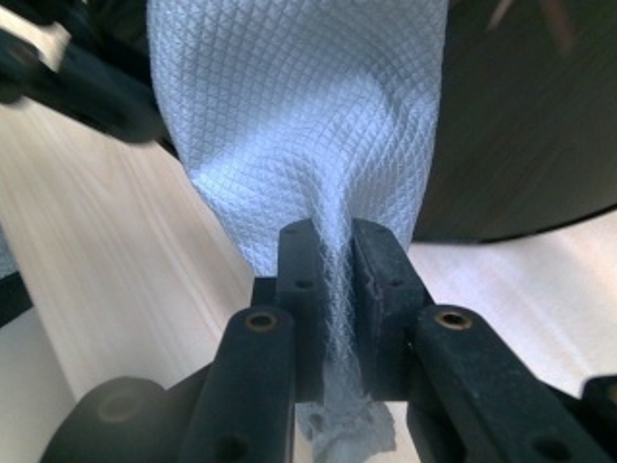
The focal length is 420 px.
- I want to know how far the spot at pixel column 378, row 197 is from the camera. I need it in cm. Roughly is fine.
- ~10cm
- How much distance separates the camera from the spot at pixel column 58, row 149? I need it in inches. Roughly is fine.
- ~10in
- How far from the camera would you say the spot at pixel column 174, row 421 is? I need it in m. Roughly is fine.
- ~0.05m
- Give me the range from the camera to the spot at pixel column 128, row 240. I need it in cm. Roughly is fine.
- ~24cm
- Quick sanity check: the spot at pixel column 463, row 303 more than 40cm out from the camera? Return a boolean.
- False
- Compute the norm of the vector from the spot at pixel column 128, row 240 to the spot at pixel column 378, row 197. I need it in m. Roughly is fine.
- ~0.19m
